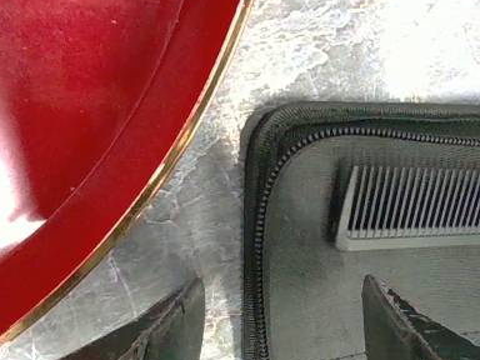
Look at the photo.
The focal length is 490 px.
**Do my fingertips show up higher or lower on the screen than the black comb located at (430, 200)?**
Lower.

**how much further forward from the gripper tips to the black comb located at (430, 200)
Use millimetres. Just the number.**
29

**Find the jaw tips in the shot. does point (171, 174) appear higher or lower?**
Higher.

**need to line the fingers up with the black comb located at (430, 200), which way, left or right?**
right

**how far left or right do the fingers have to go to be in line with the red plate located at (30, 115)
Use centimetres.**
6.1 left

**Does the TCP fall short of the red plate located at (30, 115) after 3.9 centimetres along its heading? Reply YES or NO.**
NO.

